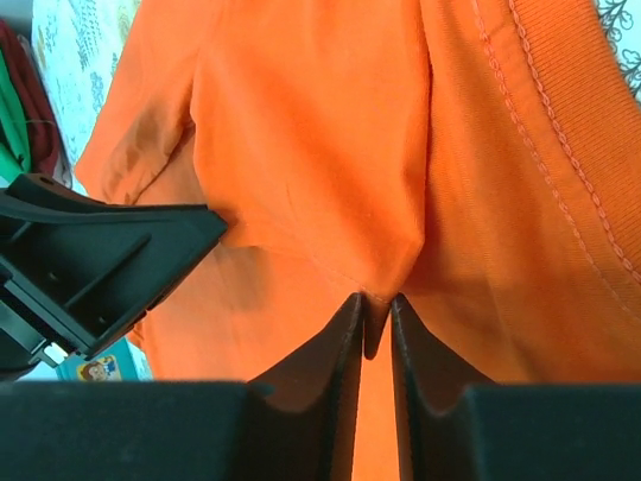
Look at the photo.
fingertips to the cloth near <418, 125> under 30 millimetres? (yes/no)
No.

